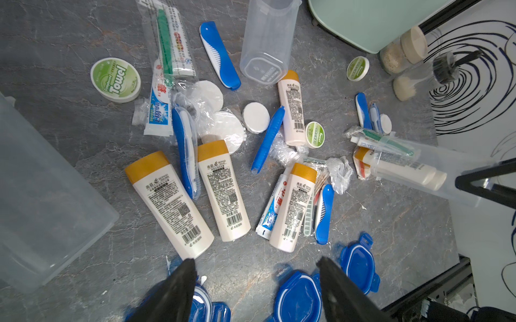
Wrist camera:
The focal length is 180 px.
Give me a length estimate for the cream bottle at 153,177. (Unit: inches) No need to be exact. Don't use digits.
five inches

Give the depth of the tan cap at 154,161 relative to the camera. (Unit: inches) No need to be exact. Don't use digits.
eight inches

I'd like to know which is nearer the camera: the cream bottle at 153,177 or the toothpaste tube at 264,229.
the cream bottle

